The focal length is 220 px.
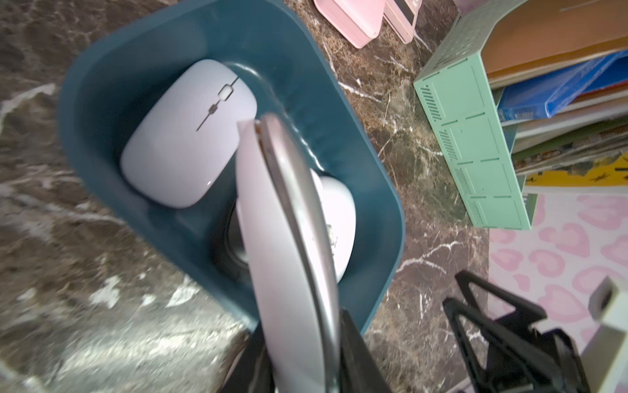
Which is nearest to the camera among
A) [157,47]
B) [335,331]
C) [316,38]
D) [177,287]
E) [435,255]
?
[335,331]

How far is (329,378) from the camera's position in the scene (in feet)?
0.208

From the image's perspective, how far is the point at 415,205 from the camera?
0.352 metres

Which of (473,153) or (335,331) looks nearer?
(335,331)

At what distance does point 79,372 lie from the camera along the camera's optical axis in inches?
5.46

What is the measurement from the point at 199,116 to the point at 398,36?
0.331 m

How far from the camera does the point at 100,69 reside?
0.339 feet

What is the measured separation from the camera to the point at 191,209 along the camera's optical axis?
0.572 feet

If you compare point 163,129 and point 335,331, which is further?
point 163,129

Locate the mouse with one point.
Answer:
(285, 238)

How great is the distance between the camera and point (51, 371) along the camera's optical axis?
132mm

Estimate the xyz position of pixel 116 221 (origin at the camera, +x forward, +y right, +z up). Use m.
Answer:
(0.151, -0.131, -0.017)

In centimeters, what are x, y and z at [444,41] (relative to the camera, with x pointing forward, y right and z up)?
(40.6, 25.4, 26.7)

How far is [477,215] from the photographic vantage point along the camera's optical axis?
440 millimetres

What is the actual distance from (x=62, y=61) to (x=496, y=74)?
450 millimetres

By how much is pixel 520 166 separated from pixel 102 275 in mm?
549

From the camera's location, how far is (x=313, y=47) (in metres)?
0.170

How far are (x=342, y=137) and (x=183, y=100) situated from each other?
13.5 centimetres
